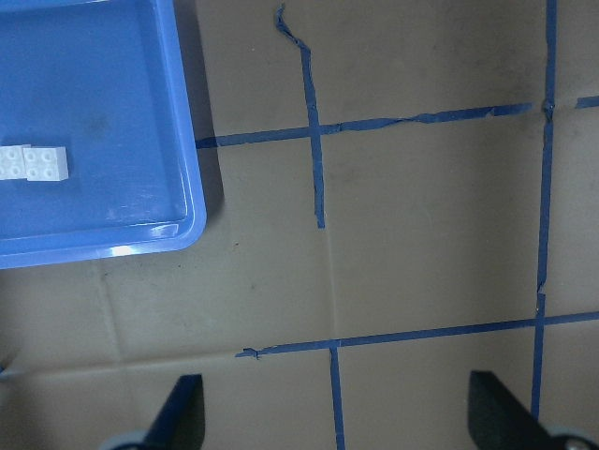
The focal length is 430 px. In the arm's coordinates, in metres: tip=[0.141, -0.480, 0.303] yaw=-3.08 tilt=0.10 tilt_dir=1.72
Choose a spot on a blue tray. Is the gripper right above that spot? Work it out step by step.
Blue tray: pixel (92, 82)
Going straight down, the gripper lands at: (310, 224)
Gap right in the picture ≈ -0.212 m
Gap up in the picture ≈ 0.147 m
Picture right, in the arm's axes = (cos(yaw), sin(yaw)) = (cos(-3.08), sin(-3.08)) = (-0.998, -0.062)
Picture up, in the arm's axes = (-sin(yaw), cos(yaw)) = (0.062, -0.998)
Move = gap right * picture right + gap up * picture up = -0.212 * (-0.998, -0.062) + 0.147 * (0.062, -0.998) = (0.221, -0.134) m
Goal = tip + move = (0.141, -0.480) + (0.221, -0.134) = (0.362, -0.614) m
Distance to move = sqrt(0.221^2 + (-0.134)^2) = 0.258 m
Lined up (within 0.02 m)? 0.258 >= 0.02, so no
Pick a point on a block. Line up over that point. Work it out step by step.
Block: pixel (44, 161)
Going straight down, the gripper lands at: (310, 224)
Gap right in the picture ≈ -0.260 m
Gap up in the picture ≈ 0.071 m
Picture right, in the arm's axes = (cos(yaw), sin(yaw)) = (cos(-3.08), sin(-3.08)) = (-0.998, -0.062)
Picture up, in the arm's axes = (-sin(yaw), cos(yaw)) = (0.062, -0.998)
Move = gap right * picture right + gap up * picture up = -0.260 * (-0.998, -0.062) + 0.071 * (0.062, -0.998) = (0.264, -0.055) m
Goal = tip + move = (0.141, -0.480) + (0.264, -0.055) = (0.405, -0.535) m
Distance to move = sqrt(0.264^2 + (-0.055)^2) = 0.270 m
Lined up to begin with (within 0.02 m)? 0.270 >= 0.02, so no
